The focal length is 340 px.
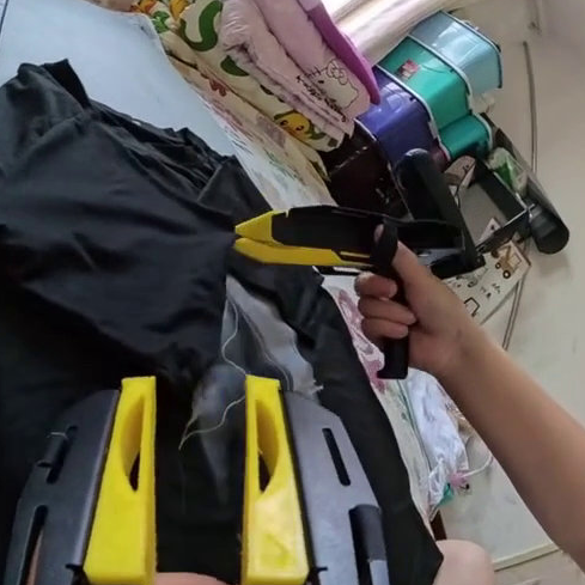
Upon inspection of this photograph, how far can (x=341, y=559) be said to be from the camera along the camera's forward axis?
0.188ft

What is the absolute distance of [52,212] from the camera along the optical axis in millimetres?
203

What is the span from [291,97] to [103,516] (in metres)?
1.578

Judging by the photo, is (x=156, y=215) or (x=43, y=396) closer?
(x=43, y=396)

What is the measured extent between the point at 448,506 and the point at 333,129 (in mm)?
2749

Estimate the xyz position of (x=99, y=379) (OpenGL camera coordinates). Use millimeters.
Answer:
(-106, -46, -159)

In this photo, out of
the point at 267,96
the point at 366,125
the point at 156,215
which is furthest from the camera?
the point at 366,125

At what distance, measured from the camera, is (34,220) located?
0.185 m

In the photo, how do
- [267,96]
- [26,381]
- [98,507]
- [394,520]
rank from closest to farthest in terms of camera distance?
[98,507], [26,381], [394,520], [267,96]

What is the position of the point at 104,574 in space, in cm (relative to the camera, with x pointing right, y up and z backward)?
(-3.4, -5.4, -4.2)

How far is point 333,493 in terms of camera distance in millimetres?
74

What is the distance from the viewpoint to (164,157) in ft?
1.317

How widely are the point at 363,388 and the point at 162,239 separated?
359 mm

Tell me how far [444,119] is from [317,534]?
8.470 feet

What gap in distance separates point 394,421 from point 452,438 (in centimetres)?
41.4

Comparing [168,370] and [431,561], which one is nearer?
[168,370]

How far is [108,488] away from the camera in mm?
60

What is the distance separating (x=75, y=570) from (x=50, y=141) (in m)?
0.336

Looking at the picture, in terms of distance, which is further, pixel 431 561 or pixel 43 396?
pixel 431 561

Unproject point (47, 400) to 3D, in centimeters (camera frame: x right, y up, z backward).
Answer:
(-12.0, -4.9, -12.9)

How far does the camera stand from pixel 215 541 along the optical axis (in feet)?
0.519

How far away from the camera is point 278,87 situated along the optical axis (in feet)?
4.256

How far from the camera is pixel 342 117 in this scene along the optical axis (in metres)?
1.573
